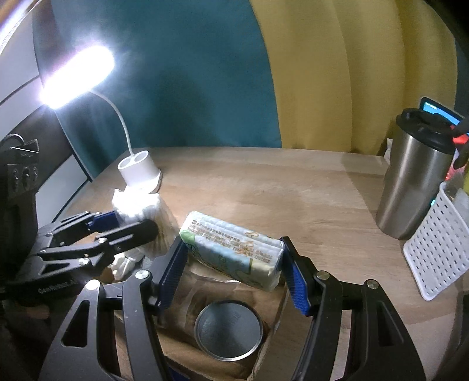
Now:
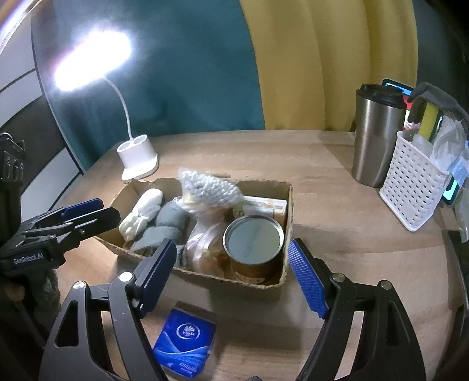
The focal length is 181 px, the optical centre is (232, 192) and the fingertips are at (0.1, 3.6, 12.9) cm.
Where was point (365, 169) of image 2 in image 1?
[392, 219]
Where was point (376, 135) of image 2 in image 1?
[413, 184]
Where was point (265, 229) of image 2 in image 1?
[244, 320]
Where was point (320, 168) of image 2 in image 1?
[339, 208]
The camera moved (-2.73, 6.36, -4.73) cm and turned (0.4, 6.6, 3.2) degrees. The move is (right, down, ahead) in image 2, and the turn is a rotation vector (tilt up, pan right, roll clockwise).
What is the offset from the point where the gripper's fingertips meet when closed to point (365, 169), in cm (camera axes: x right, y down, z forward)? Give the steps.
Match in image 1: (392, 219)
Lens distortion: too large to triangulate
Depth: about 23.7 cm
Right of the camera: about 22.0 cm
Down from the camera: about -3.7 cm
From the fingertips = (right, down, depth) - fingertips = (22.0, -3.7, 23.7) - (0.1, 3.6, 12.9) = (21.9, -7.3, 10.8) cm
Between the fingers? no
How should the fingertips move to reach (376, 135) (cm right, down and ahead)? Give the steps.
Match in image 1: (413, 184)
Lens distortion: too large to triangulate
Depth: about 19.0 cm
Right of the camera: about 20.9 cm
Down from the camera: about -8.2 cm
From the fingertips = (right, down, depth) - fingertips = (20.9, -8.2, 19.0) - (0.1, 3.6, 12.9) = (20.8, -11.8, 6.1) cm
Between the fingers? no
